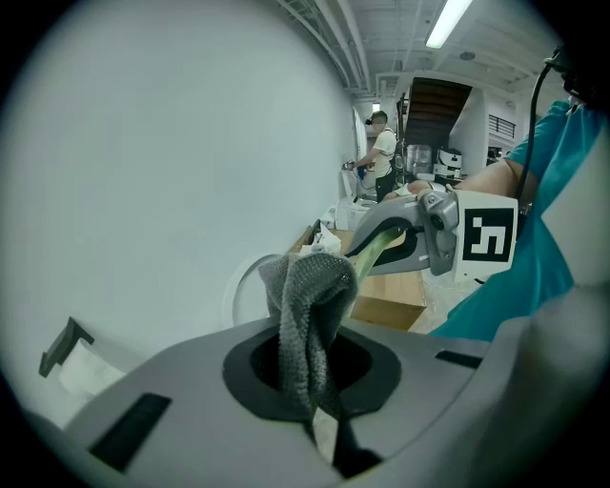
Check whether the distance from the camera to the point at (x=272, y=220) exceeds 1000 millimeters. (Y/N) N
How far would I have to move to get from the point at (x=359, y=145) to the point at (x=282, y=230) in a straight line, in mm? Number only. 3854
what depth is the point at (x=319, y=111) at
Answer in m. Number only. 1.121
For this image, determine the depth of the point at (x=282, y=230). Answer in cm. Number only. 88.8
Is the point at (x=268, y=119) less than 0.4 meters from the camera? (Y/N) N
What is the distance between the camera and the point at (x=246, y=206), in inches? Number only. 24.0
